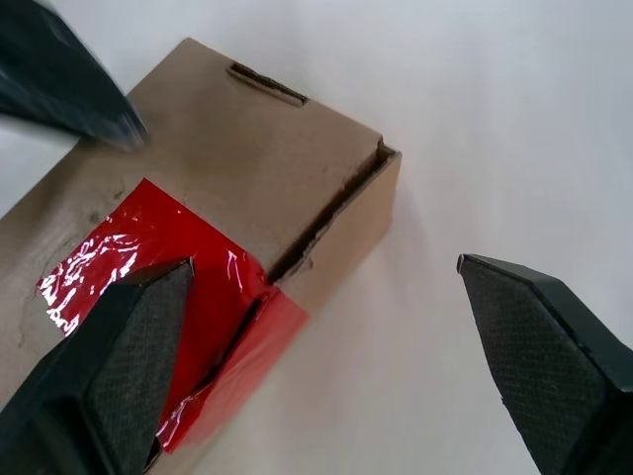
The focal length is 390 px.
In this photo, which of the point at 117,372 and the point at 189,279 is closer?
the point at 117,372

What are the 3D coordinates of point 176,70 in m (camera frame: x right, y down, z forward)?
(-0.048, -0.060, 0.137)

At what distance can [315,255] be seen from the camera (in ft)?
0.38

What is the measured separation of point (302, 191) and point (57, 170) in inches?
3.31

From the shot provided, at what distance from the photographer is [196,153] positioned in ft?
0.40

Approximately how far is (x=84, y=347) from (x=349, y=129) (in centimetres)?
9.3

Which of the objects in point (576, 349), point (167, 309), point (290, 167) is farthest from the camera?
point (290, 167)

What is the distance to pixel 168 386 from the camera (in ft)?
0.27

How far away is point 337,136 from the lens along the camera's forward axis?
0.12 m

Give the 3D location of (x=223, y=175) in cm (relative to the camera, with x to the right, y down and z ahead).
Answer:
(-2.7, -1.9, 11.8)

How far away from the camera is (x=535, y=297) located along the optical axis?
7.0cm

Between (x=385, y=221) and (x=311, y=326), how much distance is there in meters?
0.05

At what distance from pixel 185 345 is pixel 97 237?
1.83 inches

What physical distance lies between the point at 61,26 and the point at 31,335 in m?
0.09

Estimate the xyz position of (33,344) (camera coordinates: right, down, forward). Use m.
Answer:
(-0.080, 0.031, 0.109)

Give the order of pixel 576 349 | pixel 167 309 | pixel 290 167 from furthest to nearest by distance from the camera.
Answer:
pixel 290 167, pixel 167 309, pixel 576 349

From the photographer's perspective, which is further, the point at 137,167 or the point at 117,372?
the point at 137,167

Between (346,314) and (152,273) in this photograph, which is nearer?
(152,273)

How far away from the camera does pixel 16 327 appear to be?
0.11m

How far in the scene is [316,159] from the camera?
0.384 feet

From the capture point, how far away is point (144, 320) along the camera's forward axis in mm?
72

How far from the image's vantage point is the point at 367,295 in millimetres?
149

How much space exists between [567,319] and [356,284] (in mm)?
92
